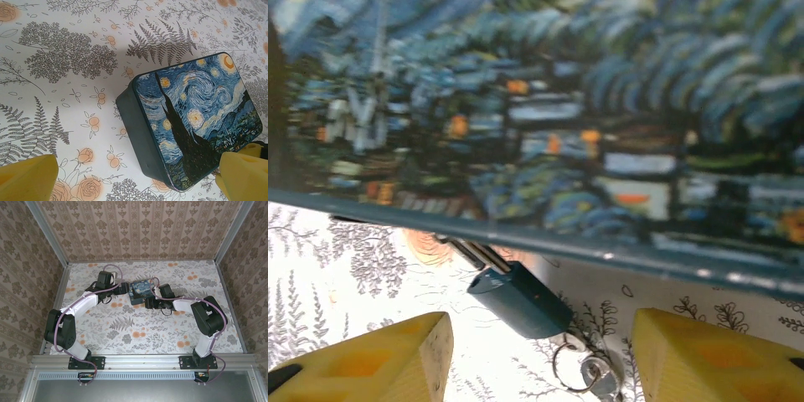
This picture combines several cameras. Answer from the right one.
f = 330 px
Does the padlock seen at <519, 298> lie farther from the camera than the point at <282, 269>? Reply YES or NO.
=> NO
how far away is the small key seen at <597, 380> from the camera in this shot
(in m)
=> 0.106 m
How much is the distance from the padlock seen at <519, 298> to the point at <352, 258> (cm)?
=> 13.1 cm
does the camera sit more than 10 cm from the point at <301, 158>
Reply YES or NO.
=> NO
